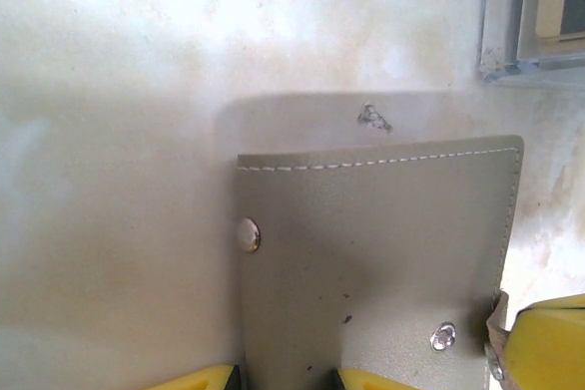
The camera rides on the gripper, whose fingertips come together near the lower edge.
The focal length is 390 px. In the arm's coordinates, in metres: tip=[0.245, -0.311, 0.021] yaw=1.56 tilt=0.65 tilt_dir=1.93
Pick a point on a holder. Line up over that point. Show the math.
Holder: at (369, 259)
Where the gripper would land: (286, 386)
Offset right in the picture: about 0.015 m
Offset up in the picture: about 0.032 m
Picture right, in the arm's axes = (cos(yaw), sin(yaw)) = (cos(1.56), sin(1.56)) = (0.011, 1.000)
Picture up, in the arm's axes = (-sin(yaw), cos(yaw)) = (-1.000, 0.011)
Move = offset right * picture right + offset up * picture up = 0.015 * (0.011, 1.000) + 0.032 * (-1.000, 0.011) = (-0.032, 0.015) m
New position = tip + move = (0.245, -0.311) + (-0.032, 0.015) = (0.213, -0.296) m
Length of the move = sqrt((-0.032)^2 + 0.015^2) = 0.035 m
Lined up to begin with (within 0.02 m)? 0.035 >= 0.02, so no
